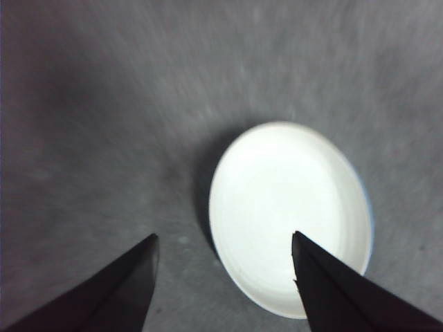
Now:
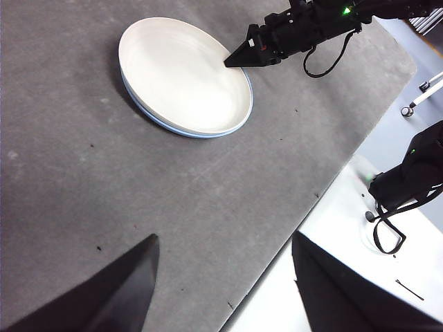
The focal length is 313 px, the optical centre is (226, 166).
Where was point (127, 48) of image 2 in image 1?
[222, 165]
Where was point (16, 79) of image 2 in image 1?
[82, 209]
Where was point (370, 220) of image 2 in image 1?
out of view
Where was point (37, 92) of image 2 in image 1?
[104, 229]
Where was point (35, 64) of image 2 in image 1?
[108, 186]
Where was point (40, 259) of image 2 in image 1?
out of view
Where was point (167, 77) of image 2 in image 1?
[263, 200]
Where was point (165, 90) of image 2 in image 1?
[257, 223]
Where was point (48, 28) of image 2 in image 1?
[131, 128]
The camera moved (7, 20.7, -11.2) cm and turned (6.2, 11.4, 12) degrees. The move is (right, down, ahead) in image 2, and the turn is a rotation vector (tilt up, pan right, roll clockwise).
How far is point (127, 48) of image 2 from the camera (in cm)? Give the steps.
In image 1: (222, 165)
Lens distortion: small
Without the rotation = (222, 165) rotated by (-6.2, -11.4, -12) degrees = (162, 207)
Disparity in y = 207 − 48 = 159 px
Pixels from centre = 207 − 166 = 41 px
Depth = (focal length × move down − pixels from centre × move ahead) ÷ disparity = (313 × 20.7 − 41 × (-11.2)) ÷ 159 = (6479.1 − (-459.2)) ÷ 159 = 6938.3 ÷ 159 = 43.6 cm
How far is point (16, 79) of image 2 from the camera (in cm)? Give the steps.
In image 1: (82, 209)
Lens distortion: small
Without the rotation = (82, 209) rotated by (-6.2, -11.4, -12) degrees = (11, 293)
Disparity in y = 293 − 79 = 214 px
Pixels from centre = 293 − 166 = 127 px
Depth = (focal length × move down − pixels from centre × move ahead) ÷ disparity = (313 × 20.7 − 127 × (-11.2)) ÷ 214 = (6479.1 − (-1422.4)) ÷ 214 = 7901.5 ÷ 214 = 36.9 cm
